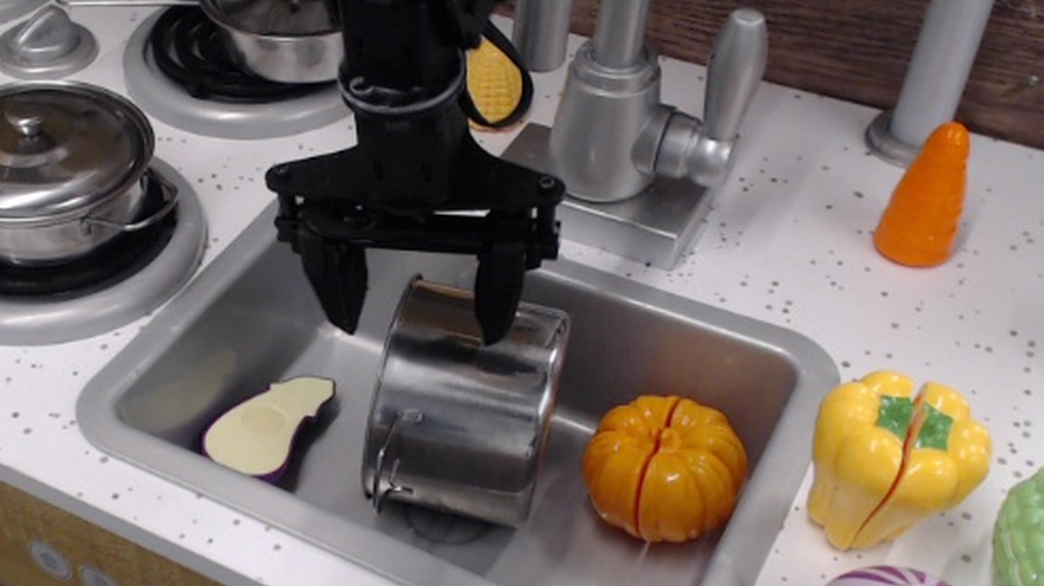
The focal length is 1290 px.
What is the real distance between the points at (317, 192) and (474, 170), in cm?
5.4
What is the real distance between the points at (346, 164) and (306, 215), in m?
0.02
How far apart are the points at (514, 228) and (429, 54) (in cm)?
7.7
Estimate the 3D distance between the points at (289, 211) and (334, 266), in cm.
2.5
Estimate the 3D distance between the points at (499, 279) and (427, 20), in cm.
10.3
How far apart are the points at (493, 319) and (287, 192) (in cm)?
8.6
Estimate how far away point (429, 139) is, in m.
0.41
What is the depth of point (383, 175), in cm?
42.4
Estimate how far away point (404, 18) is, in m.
0.38
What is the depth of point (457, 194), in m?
0.43
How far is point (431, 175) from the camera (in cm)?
42.0
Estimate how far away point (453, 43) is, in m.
0.39
